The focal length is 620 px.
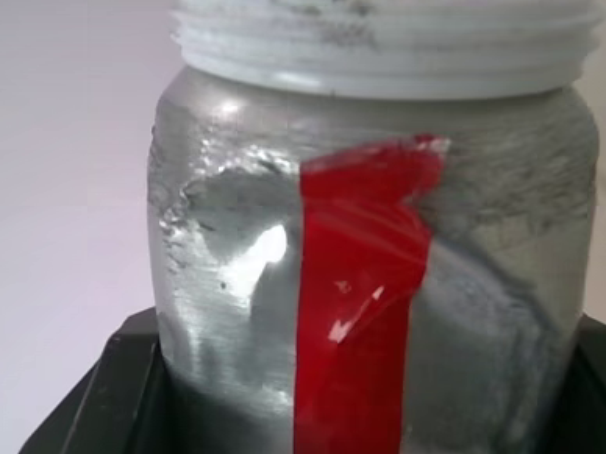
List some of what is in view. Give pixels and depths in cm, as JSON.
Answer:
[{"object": "small silvery cylindrical jar", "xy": [374, 359], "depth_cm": 5.9}]

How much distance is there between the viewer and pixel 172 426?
0.237ft

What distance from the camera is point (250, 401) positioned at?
6.3 centimetres

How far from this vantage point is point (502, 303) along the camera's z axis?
0.197 feet

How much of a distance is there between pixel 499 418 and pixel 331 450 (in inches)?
0.72

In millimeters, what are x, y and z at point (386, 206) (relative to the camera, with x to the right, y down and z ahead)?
(8, -2, 57)

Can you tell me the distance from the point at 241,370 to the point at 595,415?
3.9 cm

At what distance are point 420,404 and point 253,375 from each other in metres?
0.017

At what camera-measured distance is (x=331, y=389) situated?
0.060 meters

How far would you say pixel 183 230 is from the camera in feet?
0.206

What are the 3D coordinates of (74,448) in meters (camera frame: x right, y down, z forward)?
(-0.023, 0.022, 0.059)

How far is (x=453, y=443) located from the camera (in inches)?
2.51

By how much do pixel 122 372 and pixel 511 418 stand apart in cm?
4.3

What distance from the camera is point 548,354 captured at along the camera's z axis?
0.215ft

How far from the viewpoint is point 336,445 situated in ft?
0.205
